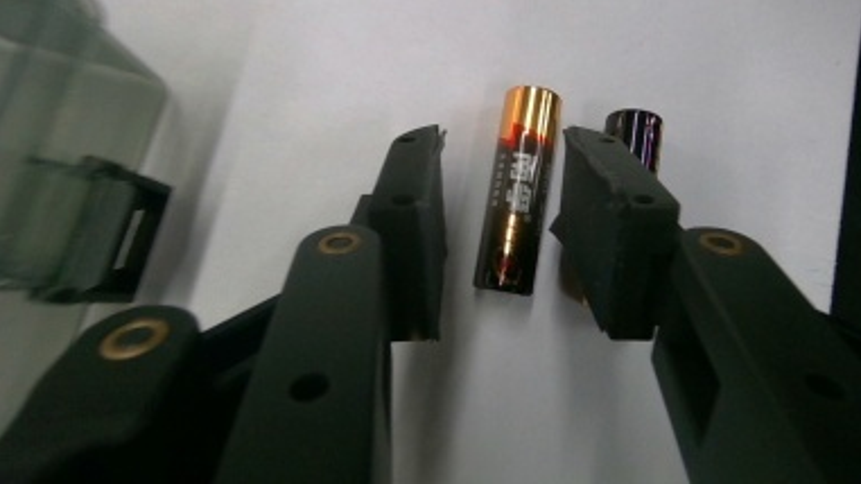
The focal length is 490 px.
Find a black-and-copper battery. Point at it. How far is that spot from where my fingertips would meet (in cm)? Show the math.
Where the fingertips would meet: at (496, 191), depth ≈ 10.8 cm
Black-and-copper battery: at (516, 188), depth ≈ 11.3 cm
Ahead = object depth − fingertip depth = 11.3 − 10.8 = 0.5 cm
Right of the fingertips ≈ 0.5 cm
Down from the fingertips ≈ -0.1 cm
Distance = √(ahead² + right² + down²) = √(0.5² + 0.5² + (-0.1)²) = 0.7 cm
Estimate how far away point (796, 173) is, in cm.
13.7
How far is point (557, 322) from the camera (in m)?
0.122
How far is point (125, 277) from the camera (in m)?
0.101
